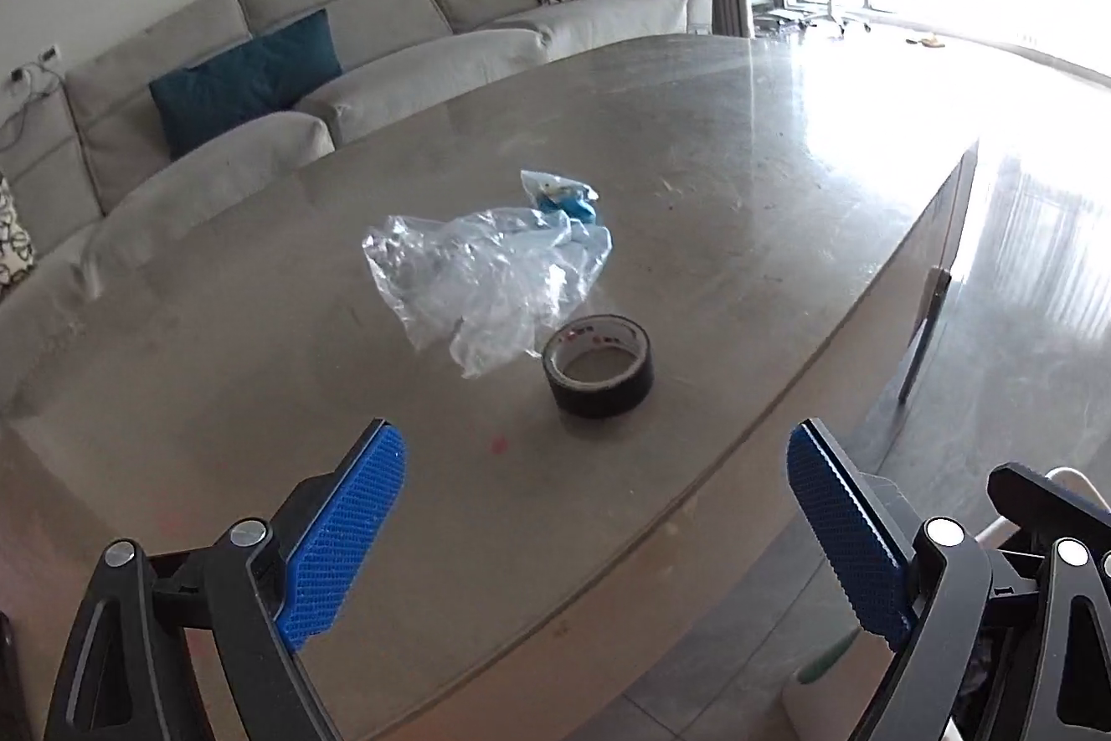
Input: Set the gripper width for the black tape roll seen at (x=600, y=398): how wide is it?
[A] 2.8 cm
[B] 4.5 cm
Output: [B] 4.5 cm
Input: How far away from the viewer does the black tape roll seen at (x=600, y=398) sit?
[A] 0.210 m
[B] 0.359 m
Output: [A] 0.210 m
